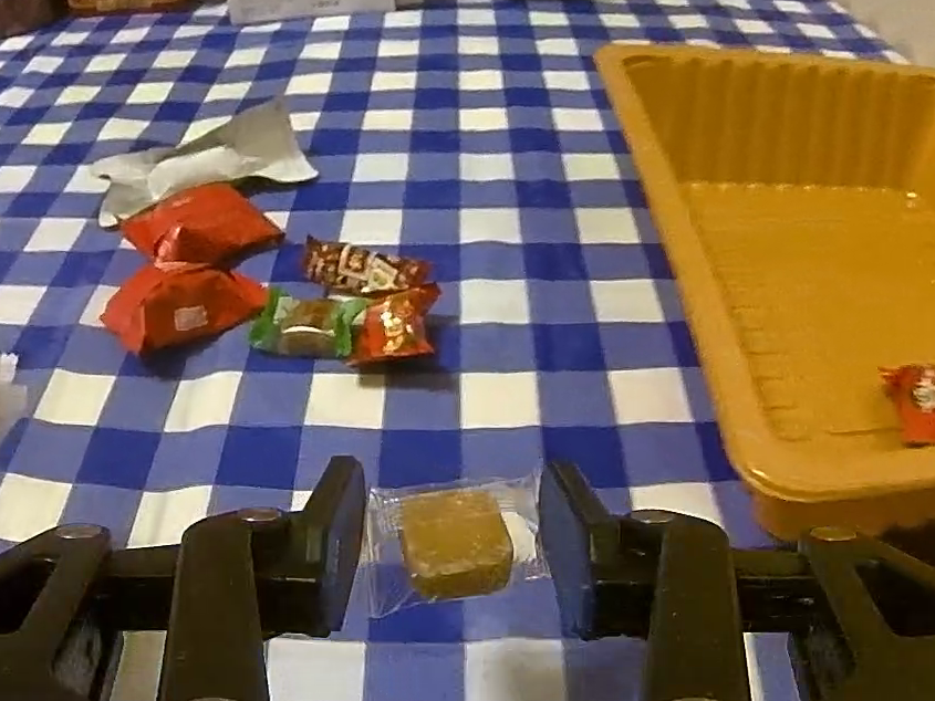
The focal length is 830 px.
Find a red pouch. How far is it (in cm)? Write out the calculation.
Location: (175, 302)
Opposite edges: (172, 263), (192, 340)
Size in the image = √((192 − 172)² + (340 − 263)²) = 80 px
True size ≈ 3.1 cm
Depth = focal length × true size ÷ size in the image = 830 × 3.1 ÷ 80 = 32.2 cm
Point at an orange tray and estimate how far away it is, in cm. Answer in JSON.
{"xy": [851, 218], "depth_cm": 38.1}
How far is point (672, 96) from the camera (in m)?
0.388
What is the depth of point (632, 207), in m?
0.393
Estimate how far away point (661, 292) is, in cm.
34.1
